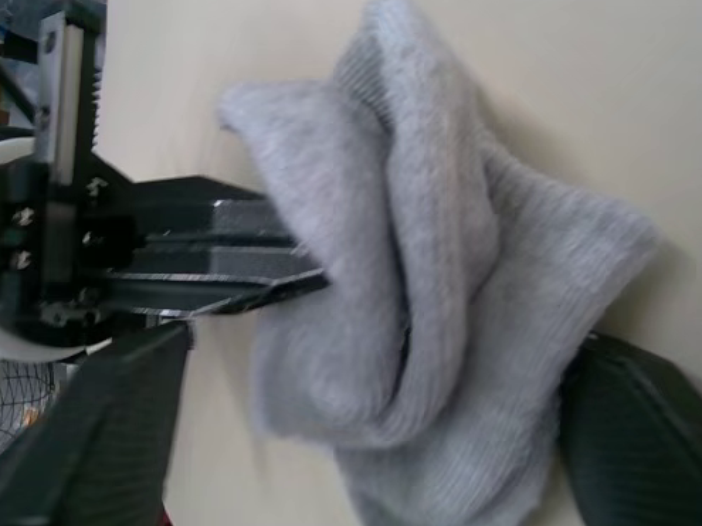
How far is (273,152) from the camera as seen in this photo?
0.087m

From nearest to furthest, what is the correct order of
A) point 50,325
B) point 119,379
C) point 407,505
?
1. point 119,379
2. point 407,505
3. point 50,325

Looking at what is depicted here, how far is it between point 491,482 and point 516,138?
0.190 feet

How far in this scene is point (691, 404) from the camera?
6.8cm

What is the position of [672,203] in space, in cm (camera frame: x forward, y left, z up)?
(7.8, -4.5, 0.8)

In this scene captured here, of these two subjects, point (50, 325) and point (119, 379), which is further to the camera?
point (50, 325)

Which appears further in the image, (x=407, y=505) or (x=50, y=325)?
(x=50, y=325)

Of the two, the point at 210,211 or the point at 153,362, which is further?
the point at 210,211

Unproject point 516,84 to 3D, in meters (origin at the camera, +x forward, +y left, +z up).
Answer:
(0.099, -0.029, 0.032)

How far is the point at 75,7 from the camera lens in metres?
0.128

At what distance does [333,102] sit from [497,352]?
0.047m

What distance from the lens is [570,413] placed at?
0.266 feet

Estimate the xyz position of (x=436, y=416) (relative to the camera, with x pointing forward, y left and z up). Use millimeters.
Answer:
(84, -13, -23)

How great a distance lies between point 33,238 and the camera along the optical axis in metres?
0.131

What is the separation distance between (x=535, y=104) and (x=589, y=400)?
0.050 metres

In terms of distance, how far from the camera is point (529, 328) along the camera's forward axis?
0.081 m

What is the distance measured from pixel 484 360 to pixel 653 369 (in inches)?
0.89

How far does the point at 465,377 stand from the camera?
86 mm

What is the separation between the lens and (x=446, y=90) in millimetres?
80

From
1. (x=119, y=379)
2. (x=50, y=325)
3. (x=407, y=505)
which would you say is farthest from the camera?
(x=50, y=325)

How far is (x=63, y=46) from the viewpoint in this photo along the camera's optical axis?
12.6cm
